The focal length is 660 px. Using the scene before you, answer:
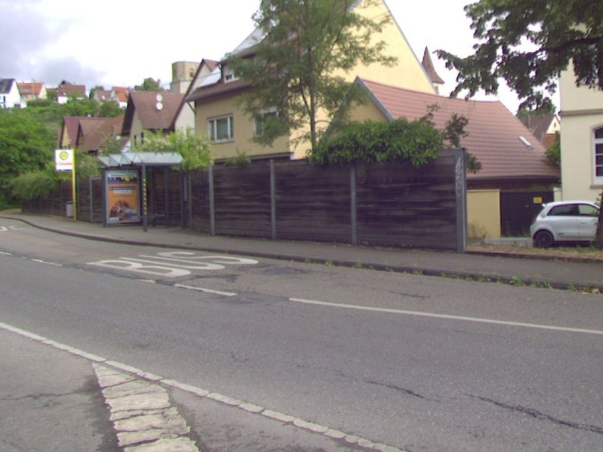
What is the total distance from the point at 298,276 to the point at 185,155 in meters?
11.8

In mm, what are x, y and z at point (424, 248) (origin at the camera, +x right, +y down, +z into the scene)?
(2602, 456, 13842)

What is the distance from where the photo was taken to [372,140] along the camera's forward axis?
571 inches

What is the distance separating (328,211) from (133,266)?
4.63 meters

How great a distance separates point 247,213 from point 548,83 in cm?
865

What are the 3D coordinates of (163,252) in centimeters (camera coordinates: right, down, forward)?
(-349, 65, 1725)

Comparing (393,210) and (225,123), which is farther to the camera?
(225,123)

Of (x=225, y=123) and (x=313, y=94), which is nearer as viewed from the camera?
(x=313, y=94)

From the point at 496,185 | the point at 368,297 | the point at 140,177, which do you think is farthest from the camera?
the point at 496,185

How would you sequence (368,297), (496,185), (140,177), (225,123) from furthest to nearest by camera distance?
(225,123), (496,185), (140,177), (368,297)

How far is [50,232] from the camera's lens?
27899 millimetres

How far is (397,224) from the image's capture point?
14.4m

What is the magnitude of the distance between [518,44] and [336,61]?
14.9 feet

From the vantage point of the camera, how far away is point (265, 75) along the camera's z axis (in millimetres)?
17176

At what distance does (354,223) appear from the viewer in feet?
50.4

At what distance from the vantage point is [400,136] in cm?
1401

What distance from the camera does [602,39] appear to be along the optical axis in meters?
13.8

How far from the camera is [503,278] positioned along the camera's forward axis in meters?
10.1

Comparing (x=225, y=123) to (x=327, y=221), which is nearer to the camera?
(x=327, y=221)

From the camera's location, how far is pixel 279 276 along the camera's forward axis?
12210 millimetres

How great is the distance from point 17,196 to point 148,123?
12902 millimetres

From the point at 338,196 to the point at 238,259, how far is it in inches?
111

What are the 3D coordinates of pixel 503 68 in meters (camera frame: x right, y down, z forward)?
(4.78, -3.62, 15.22)
